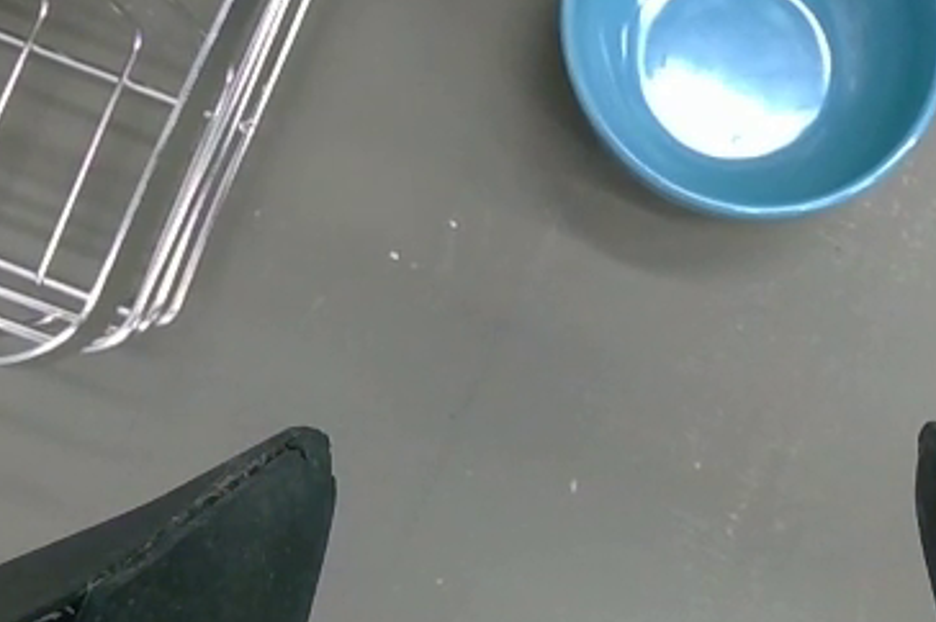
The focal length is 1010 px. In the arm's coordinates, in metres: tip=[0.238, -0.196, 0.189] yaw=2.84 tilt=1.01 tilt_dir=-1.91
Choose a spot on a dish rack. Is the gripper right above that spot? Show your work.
Dish rack: at (14, 127)
Going straight down, the gripper lands at: (598, 457)
Gap right in the image ≈ -0.184 m
Gap up in the image ≈ 0.104 m
Image right, in the arm's axes = (cos(yaw), sin(yaw)) = (cos(2.84), sin(2.84)) = (-0.955, 0.297)
Image up, in the arm's axes = (-sin(yaw), cos(yaw)) = (-0.297, -0.955)
Move = gap right × image right + gap up × image up = -0.184 × (-0.955, 0.297) + 0.104 × (-0.297, -0.955) = (0.145, -0.154) m
Target = tip + move = (0.238, -0.196) + (0.145, -0.154) = (0.383, -0.350) m
Length of the move = √(0.145² + (-0.154)²) = 0.212 m
Lined up (within 0.02 m)? 0.212 ≥ 0.02, so no
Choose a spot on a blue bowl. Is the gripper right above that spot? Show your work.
Blue bowl: at (757, 24)
Going straight down, the gripper lands at: (598, 457)
Gap right in the image ≈ 0.052 m
Gap up in the image ≈ 0.141 m
Image right, in the arm's axes = (cos(yaw), sin(yaw)) = (cos(2.84), sin(2.84)) = (-0.955, 0.297)
Image up, in the arm's axes = (-sin(yaw), cos(yaw)) = (-0.297, -0.955)
Move = gap right × image right + gap up × image up = 0.052 × (-0.955, 0.297) + 0.141 × (-0.297, -0.955) = (-0.092, -0.119) m
Target = tip + move = (0.238, -0.196) + (-0.092, -0.119) = (0.146, -0.315) m
Length of the move = √((-0.092)² + (-0.119)²) = 0.150 m
Lined up (within 0.02 m)? 0.150 ≥ 0.02, so no
